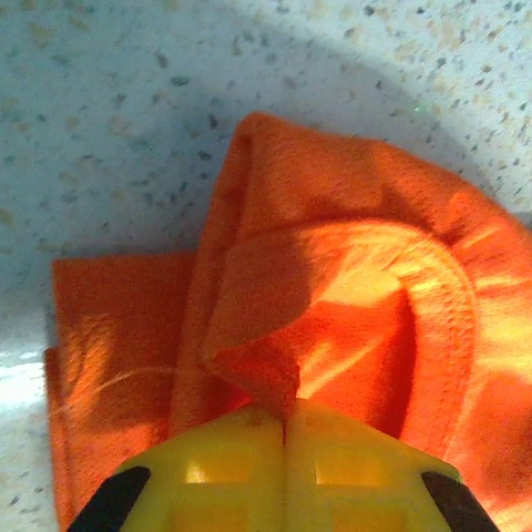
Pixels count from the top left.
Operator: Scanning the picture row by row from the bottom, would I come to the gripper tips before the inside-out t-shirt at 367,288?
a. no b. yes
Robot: b
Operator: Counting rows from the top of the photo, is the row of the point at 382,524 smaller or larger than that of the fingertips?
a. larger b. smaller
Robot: a
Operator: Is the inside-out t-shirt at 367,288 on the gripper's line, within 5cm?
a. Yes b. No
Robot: a
